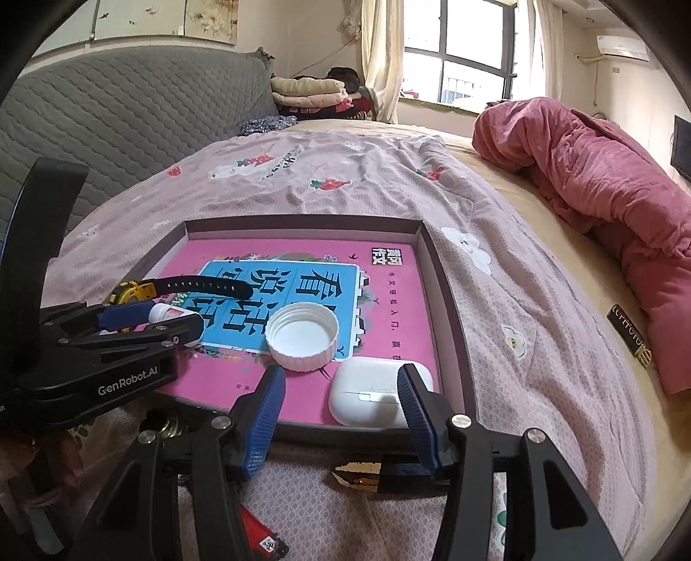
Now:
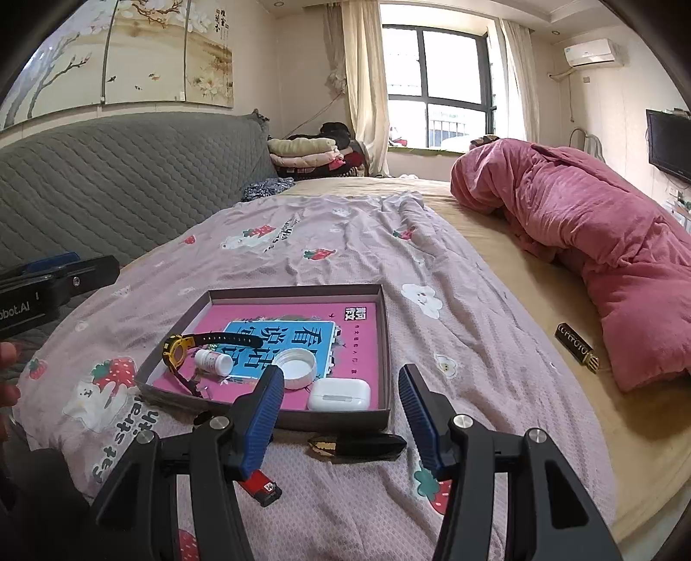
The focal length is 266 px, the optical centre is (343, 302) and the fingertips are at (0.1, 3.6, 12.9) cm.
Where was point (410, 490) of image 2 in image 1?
[493, 541]
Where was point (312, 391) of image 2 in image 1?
[335, 381]
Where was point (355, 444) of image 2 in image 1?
[406, 469]
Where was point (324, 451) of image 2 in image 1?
[354, 481]
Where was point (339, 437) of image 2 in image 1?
[381, 458]
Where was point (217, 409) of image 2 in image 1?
[174, 407]
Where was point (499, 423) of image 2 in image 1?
[578, 427]
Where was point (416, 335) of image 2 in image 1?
[474, 295]
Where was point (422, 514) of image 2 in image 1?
out of view
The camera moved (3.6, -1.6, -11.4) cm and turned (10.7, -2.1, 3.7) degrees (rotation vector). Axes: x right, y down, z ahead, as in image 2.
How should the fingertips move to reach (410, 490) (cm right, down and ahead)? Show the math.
Same point in image 1: (493, 541)
Lens distortion: too large to triangulate
Depth by eye ~ 16.7 cm
Right of the camera ~ 5.4 cm
Down from the camera ~ 14.9 cm
Offset = (right, down, depth) - fingertips = (5.4, 14.9, 16.7) - (0.1, 3.6, 12.9) = (5.3, 11.3, 3.8) cm
Is that point where the fingertips would close? no
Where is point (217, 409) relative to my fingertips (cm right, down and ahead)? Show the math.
Same point in image 1: (174, 407)
Lens distortion: large, but it mostly cancels out here
Corrected for the turn = (174, 407) rotated by (-10.7, 2.1, -3.7) degrees = (180, 478)
Shift in y = 478 - 409 = 69 px
Pixels from centre = 478 - 302 = 176 px
Depth = (focal length * move down - pixels from centre * move ahead) / shift = (266 * (-1.6) - 176 * (-11.4)) / 69 = (-425.6 - (-2006.4)) / 69 = 1580.8 / 69 = 22.9 cm
Right of the camera ~ -12.7 cm
Down from the camera ~ 10.7 cm
Offset = (right, down, depth) - fingertips = (-12.7, 10.7, 22.9) - (0.1, 3.6, 12.9) = (-12.8, 7.1, 10.0) cm
Is that point where the fingertips would close? no
